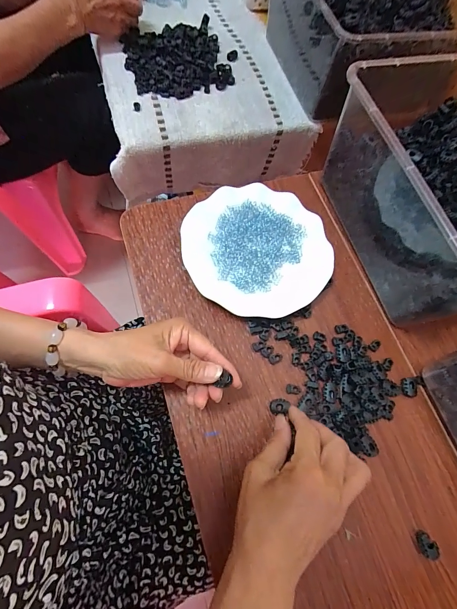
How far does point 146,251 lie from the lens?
1.266ft

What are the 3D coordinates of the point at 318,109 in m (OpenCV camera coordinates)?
(0.155, -0.336, 0.517)

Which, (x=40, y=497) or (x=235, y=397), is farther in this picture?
(x=235, y=397)

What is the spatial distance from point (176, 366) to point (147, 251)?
17.9 centimetres

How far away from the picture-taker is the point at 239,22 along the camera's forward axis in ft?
1.92

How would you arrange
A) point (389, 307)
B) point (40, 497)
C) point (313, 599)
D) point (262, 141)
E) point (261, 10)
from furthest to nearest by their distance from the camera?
point (261, 10) > point (262, 141) > point (389, 307) > point (313, 599) > point (40, 497)

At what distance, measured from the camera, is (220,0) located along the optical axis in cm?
60.1

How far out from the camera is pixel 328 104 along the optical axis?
50.6 centimetres

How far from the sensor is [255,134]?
1.700 feet

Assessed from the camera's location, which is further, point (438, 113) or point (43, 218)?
point (43, 218)

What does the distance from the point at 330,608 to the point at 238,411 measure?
18.7 centimetres

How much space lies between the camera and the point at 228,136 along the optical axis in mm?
507

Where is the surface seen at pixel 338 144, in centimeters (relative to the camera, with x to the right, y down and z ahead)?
(14.2, -20.6, 38.7)

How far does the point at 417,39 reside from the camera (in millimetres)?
424

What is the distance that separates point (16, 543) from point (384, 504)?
12.57 inches

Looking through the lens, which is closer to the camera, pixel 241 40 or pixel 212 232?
pixel 212 232

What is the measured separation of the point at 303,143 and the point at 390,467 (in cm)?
53.8

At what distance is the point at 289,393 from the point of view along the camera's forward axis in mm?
339

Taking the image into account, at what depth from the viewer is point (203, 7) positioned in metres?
0.59

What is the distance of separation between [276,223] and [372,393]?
0.24 meters

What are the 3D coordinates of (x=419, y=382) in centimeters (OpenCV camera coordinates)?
(22.7, 9.2, 35.8)

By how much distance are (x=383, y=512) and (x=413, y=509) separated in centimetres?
3.9

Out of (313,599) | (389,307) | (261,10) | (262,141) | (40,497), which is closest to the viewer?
(40,497)
